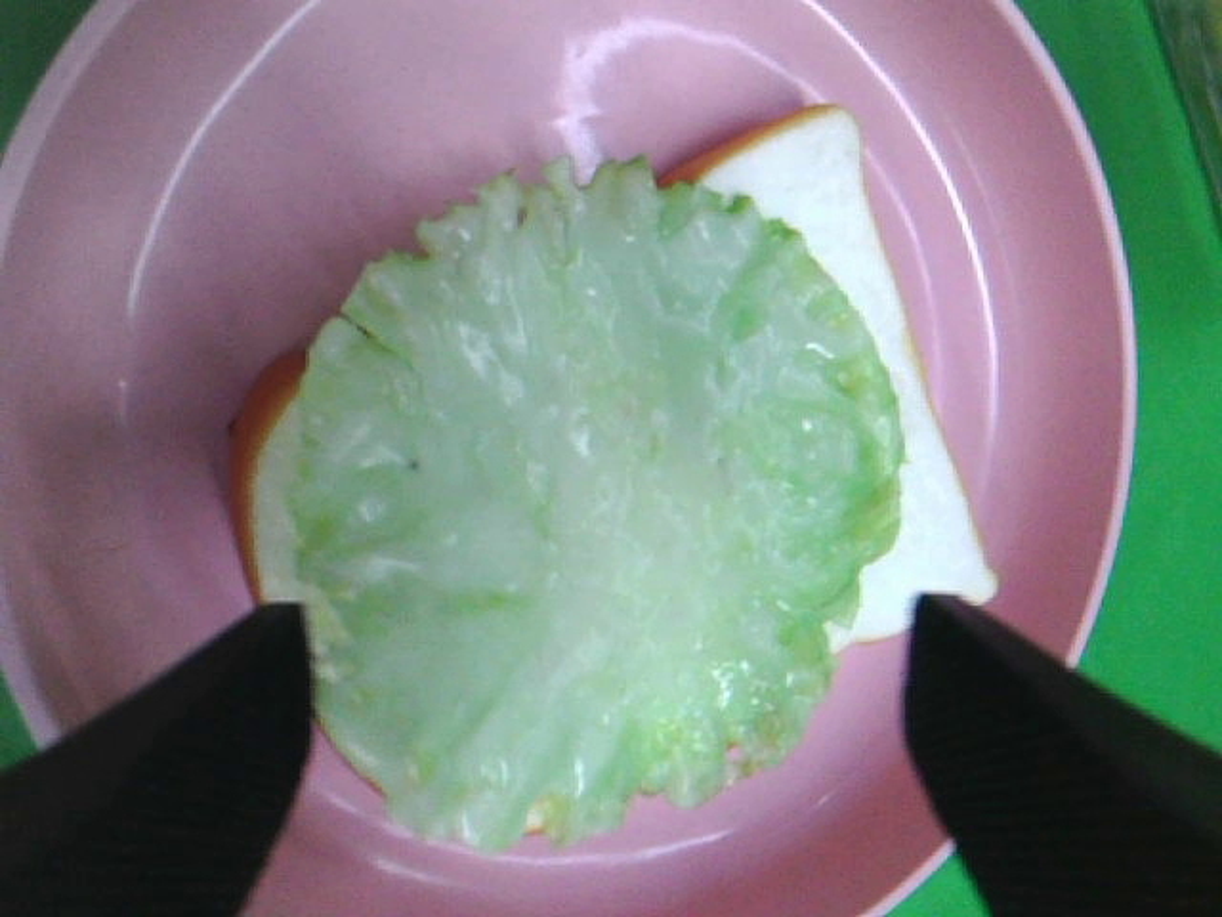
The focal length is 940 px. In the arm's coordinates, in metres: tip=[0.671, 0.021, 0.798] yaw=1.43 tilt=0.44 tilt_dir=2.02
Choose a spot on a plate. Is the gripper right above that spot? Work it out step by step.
Plate: pixel (214, 161)
Spot straight below the gripper: (522, 583)
Error right in the picture ≈ -0.045 m
Error up in the picture ≈ 0.065 m
Picture right, in the arm's axes = (cos(yaw), sin(yaw)) = (cos(1.43), sin(1.43)) = (0.140, 0.990)
Picture up, in the arm's axes = (-sin(yaw), cos(yaw)) = (-0.990, 0.140)
Move = error right × picture right + error up × picture up = -0.045 × (0.140, 0.990) + 0.065 × (-0.990, 0.140) = (-0.071, -0.035) m
Goal = tip + move = (0.671, 0.021) + (-0.071, -0.035) = (0.600, -0.014) m
Distance to move = √((-0.071)² + (-0.035)²) = 0.079 m
Lined up (within 0.02 m)? 0.079 ≥ 0.02, so no
